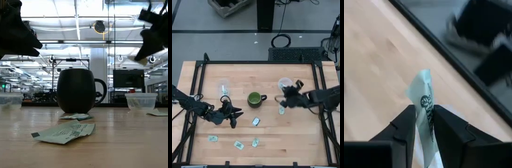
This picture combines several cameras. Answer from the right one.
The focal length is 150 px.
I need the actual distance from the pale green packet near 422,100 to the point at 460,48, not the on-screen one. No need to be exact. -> Straight line: 221 centimeters.
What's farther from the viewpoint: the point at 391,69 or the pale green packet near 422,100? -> I'd go with the point at 391,69.
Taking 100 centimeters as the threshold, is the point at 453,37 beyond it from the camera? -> Yes
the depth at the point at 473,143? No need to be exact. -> It's about 6 centimeters away.
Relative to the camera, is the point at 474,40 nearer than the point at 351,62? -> No
